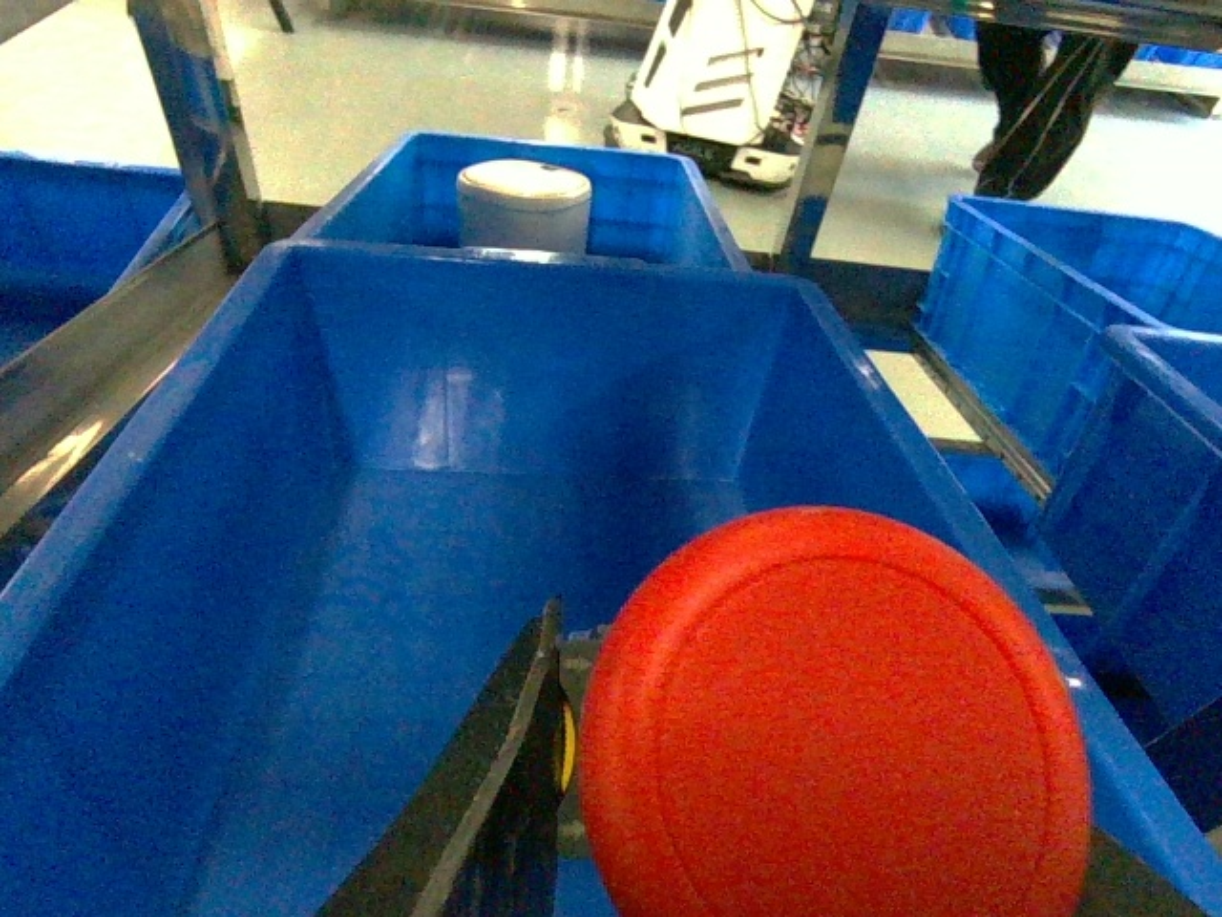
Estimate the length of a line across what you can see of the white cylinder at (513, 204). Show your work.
Actual span: about 14.0 cm
Opposite edges: (457, 200), (588, 210)
Apparent span = sqrt((588 - 457)^2 + (210 - 200)^2) = 131 px
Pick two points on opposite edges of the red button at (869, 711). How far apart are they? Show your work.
Actual span: about 4.0 cm
Opposite edges: (583, 711), (1075, 711)
Apparent span = 1075 - 583 = 492 px
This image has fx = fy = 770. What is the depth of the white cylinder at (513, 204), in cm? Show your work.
Distance = focal length * actual span / apparent span = 770 * 14.0 / 131 = 82.3 cm
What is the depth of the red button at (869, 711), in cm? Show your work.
Distance = focal length * actual span / apparent span = 770 * 4.0 / 492 = 6.3 cm
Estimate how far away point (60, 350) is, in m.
0.65
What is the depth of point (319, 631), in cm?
45.7
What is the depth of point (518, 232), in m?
0.81
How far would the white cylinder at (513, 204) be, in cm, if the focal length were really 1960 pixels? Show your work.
Distance = focal length * actual span / apparent span = 1960 * 14.0 / 131 = 209.5 cm
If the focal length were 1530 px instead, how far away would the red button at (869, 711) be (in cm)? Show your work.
Distance = focal length * actual span / apparent span = 1530 * 4.0 / 492 = 12.4 cm
